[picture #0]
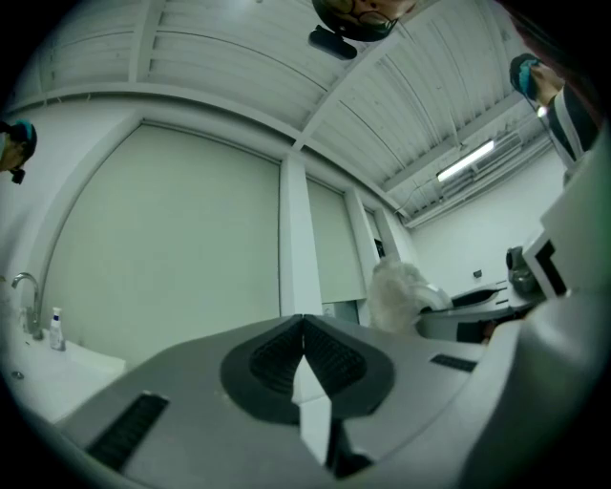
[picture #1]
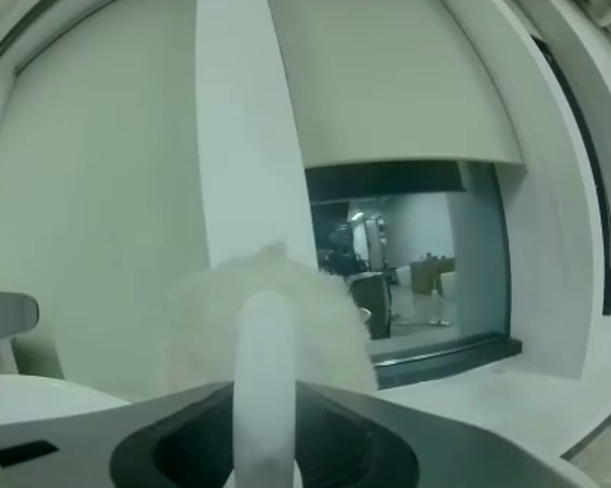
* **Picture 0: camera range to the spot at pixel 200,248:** 74.3 cm
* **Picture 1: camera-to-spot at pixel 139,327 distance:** 53.4 cm
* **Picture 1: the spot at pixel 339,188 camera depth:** 87.1 cm
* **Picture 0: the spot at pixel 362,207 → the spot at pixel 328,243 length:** 78.3 cm
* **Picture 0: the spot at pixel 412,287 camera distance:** 14.7 cm
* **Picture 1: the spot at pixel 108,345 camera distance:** 51.7 cm
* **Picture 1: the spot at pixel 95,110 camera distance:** 58.3 cm
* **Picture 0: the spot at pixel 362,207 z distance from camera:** 177.4 cm
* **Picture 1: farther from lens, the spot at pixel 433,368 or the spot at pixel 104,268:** the spot at pixel 433,368
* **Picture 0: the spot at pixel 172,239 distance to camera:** 65.4 cm
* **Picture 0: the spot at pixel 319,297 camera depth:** 89.6 cm
